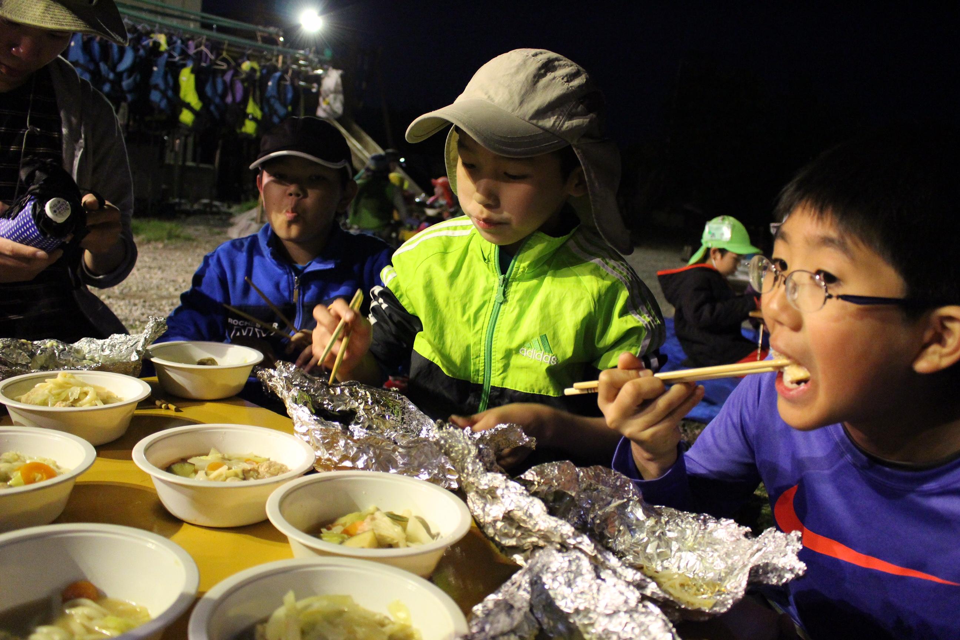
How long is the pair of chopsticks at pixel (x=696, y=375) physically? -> It's about 17.3 cm long.
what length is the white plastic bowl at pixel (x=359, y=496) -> 14.3 cm, roughly.
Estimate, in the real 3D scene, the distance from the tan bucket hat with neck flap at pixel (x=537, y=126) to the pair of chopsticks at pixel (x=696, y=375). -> About 34.4 cm.
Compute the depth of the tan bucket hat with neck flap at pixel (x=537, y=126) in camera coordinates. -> Roughly 80.0 cm from the viewpoint.
